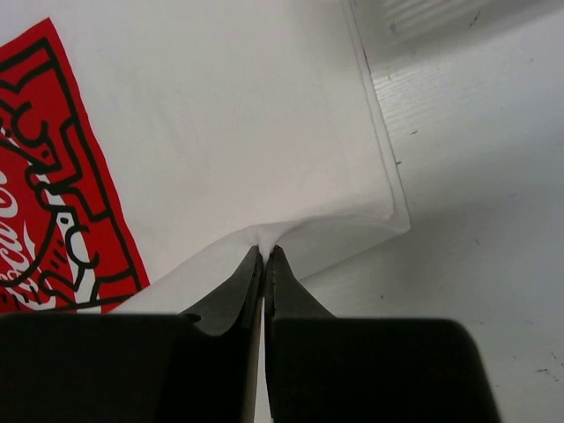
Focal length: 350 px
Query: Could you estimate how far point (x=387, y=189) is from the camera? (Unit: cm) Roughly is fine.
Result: 24 centimetres or so.
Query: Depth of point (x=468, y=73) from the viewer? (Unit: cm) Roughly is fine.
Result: Close to 21 centimetres.
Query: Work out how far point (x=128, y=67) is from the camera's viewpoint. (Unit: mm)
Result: Close to 270 millimetres.
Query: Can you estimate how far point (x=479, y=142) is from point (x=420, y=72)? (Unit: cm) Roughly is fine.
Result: Approximately 6 centimetres.
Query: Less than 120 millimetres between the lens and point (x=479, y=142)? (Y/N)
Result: N
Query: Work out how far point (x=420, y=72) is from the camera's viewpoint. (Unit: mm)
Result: The depth is 216 millimetres.
